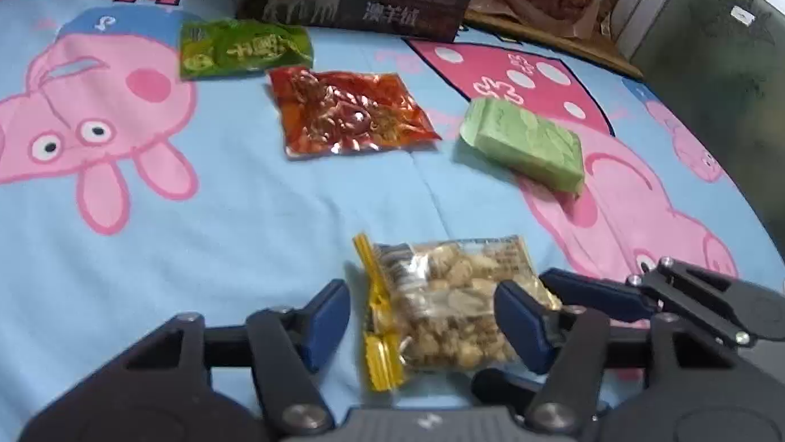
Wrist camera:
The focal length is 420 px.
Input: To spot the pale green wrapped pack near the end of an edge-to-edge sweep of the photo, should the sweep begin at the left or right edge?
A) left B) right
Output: A
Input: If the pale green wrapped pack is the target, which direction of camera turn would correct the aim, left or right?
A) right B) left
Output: A
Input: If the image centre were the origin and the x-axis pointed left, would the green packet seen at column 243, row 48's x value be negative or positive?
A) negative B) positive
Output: B
